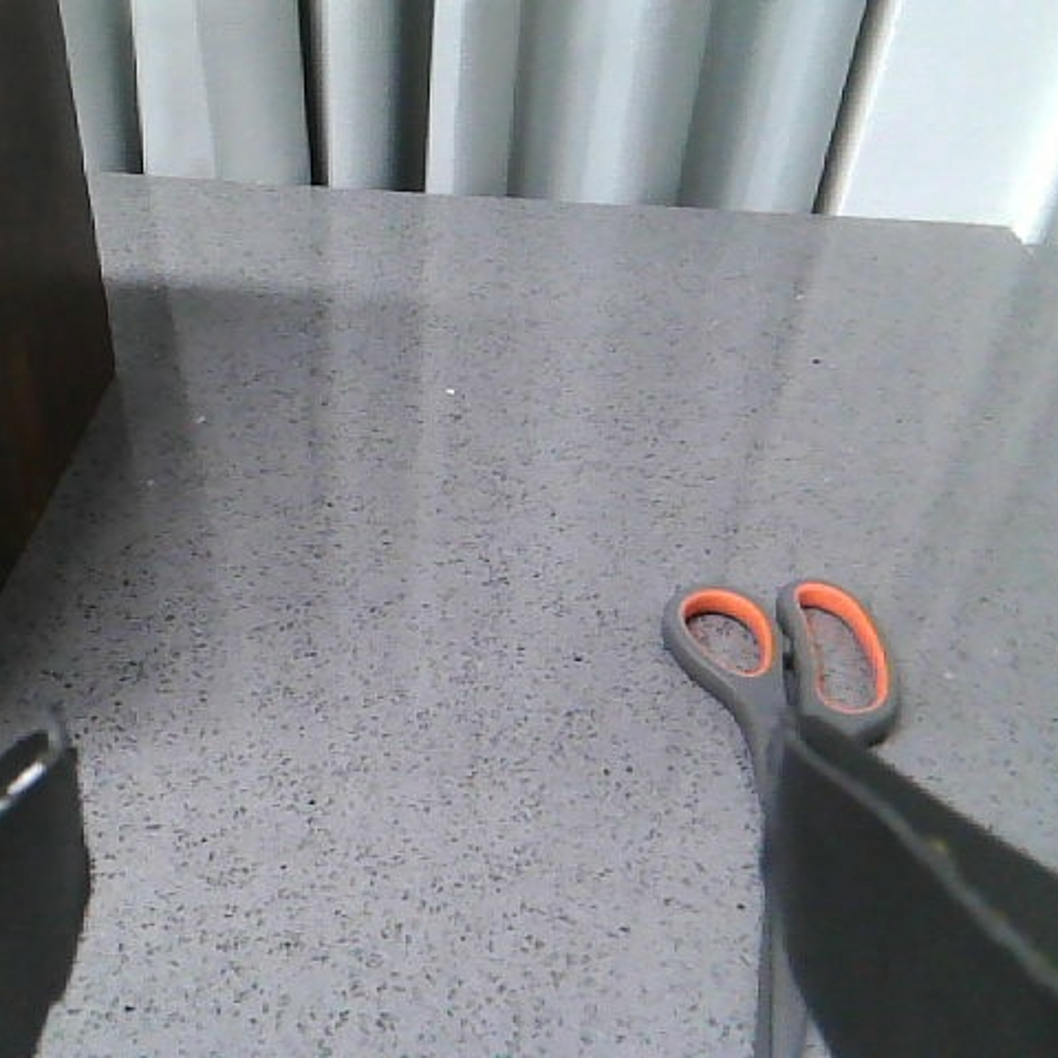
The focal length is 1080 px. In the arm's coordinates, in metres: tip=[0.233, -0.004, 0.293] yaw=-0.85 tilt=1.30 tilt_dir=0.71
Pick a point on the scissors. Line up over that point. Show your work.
Scissors: pixel (776, 675)
Going straight down, the gripper lands: below the image
Error right in the image ≈ 0.121 m
Error up in the image ≈ 0.182 m
Image right, in the arm's axes = (cos(yaw), sin(yaw)) = (cos(-0.85), sin(-0.85)) = (0.660, -0.751)
Image up, in the arm's axes = (-sin(yaw), cos(yaw)) = (0.751, 0.660)
Move = error right × image right + error up × image up = 0.121 × (0.660, -0.751) + 0.182 × (0.751, 0.660) = (0.217, 0.029) m
New position = tip + move = (0.233, -0.004) + (0.217, 0.029) = (0.450, 0.025) m
Distance to move = √(0.217² + 0.029²) = 0.219 m
Already lined up (within 0.02 m)? 0.219 ≥ 0.02, so no
